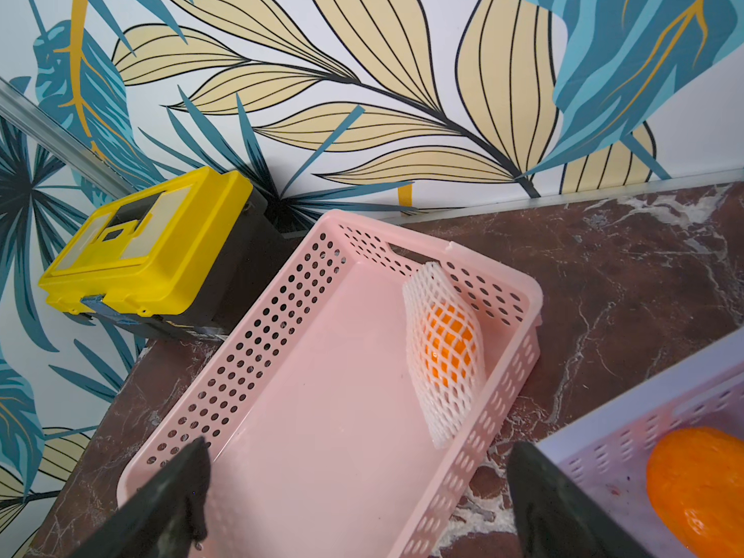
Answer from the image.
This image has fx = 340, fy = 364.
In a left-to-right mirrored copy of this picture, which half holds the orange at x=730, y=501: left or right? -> Left
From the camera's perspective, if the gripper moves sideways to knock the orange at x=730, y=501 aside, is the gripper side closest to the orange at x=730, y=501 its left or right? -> Right
